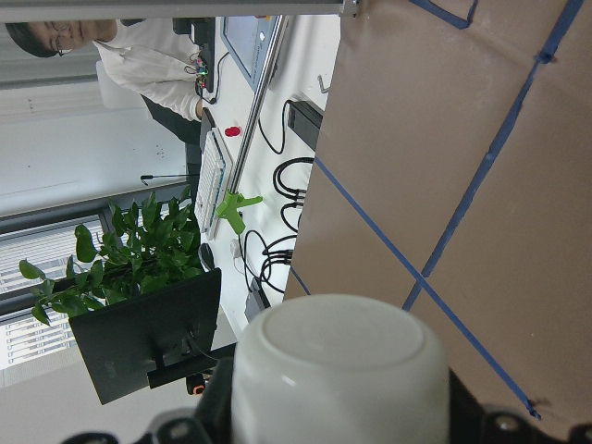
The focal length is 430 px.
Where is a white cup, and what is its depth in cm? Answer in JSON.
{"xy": [336, 369], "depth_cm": 10.0}
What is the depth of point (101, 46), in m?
1.379
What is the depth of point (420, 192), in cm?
44.8
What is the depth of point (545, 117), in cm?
31.7
